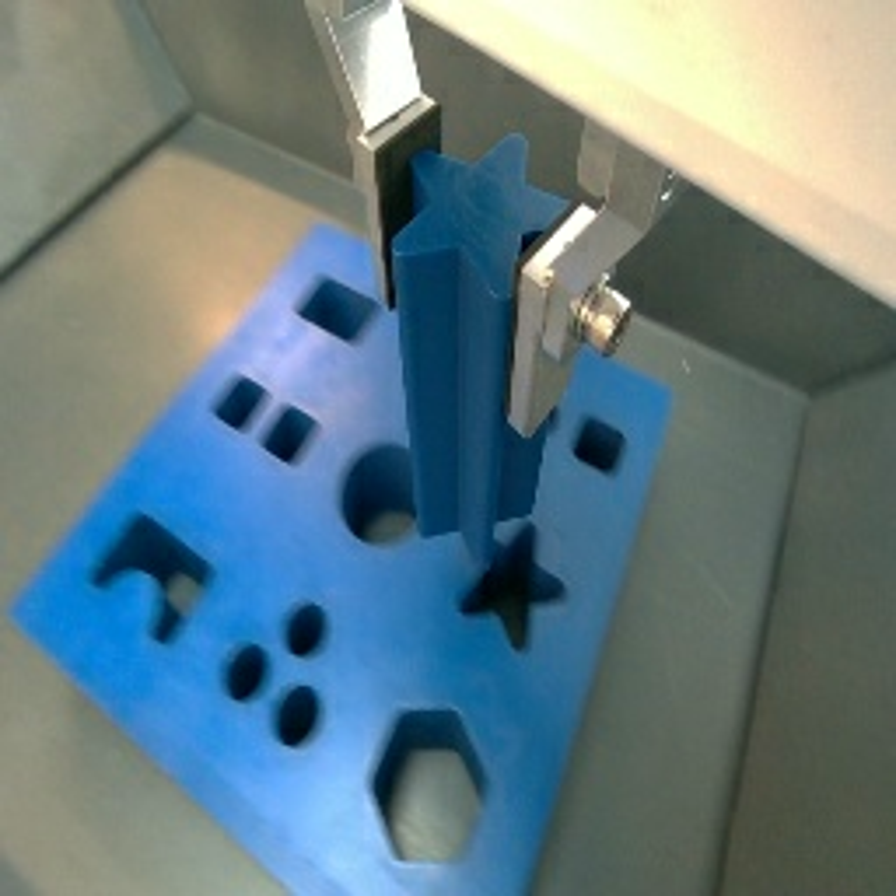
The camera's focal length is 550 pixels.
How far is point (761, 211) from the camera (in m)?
0.068
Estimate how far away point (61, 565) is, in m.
0.240
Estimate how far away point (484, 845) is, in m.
0.189
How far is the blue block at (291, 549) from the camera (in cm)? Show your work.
Real size ≈ 22.3 cm
Edge pixels: (124, 469), (585, 690)
Size in the image = √((585 − 124)² + (690 − 469)²) = 511 px
Distance from the camera = focal length × real size ÷ size in the image = 550 × 22.3 ÷ 511 = 24.0 cm
